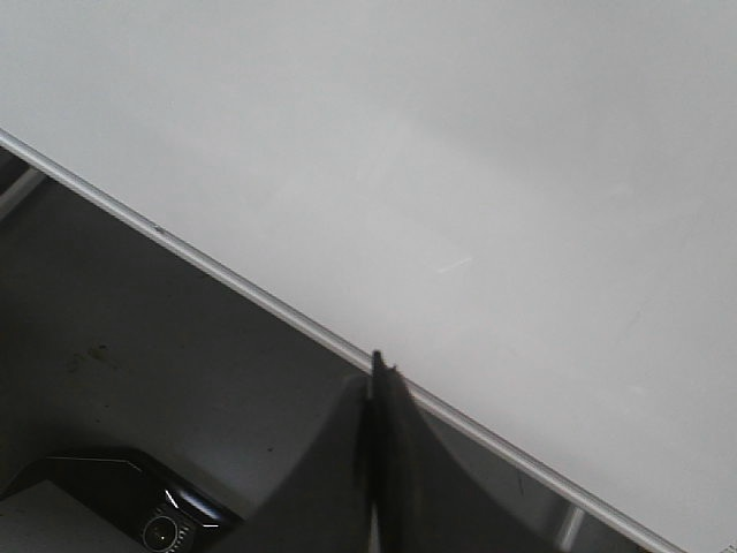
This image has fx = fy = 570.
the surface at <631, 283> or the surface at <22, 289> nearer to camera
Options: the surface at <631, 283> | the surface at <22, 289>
the surface at <631, 283>

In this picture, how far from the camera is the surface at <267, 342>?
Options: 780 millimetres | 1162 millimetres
1162 millimetres

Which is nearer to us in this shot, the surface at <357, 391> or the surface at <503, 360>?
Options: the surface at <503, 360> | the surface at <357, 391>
the surface at <357, 391>

